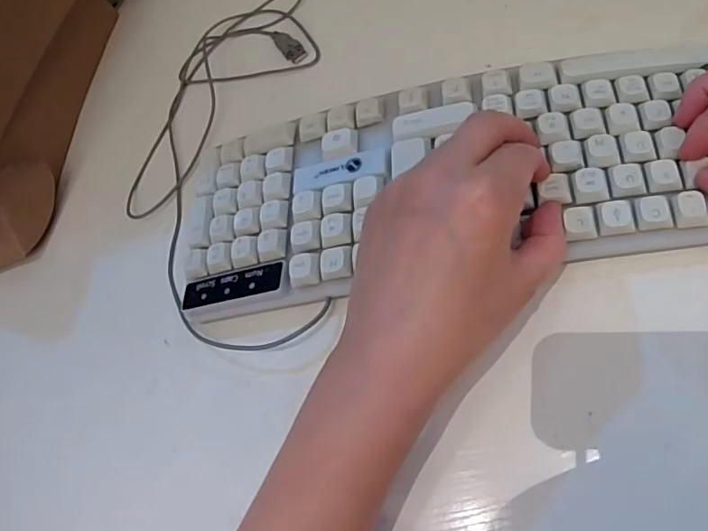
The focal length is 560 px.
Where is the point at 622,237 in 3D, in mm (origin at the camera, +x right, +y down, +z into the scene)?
(126, -16, 243)

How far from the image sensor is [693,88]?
228 millimetres

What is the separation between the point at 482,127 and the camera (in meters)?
0.227

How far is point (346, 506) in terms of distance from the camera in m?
0.209

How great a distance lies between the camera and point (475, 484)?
249 millimetres

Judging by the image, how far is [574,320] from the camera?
25.5cm

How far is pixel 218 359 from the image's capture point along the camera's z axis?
0.337 m

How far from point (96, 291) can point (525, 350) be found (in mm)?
322

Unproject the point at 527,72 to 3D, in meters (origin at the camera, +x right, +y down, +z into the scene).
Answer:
(0.091, -0.111, 0.288)

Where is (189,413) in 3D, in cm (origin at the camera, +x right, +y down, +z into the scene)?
(-10.7, 8.9, 33.3)

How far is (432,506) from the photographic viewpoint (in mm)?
252

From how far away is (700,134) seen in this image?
0.719ft

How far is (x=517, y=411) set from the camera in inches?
9.96
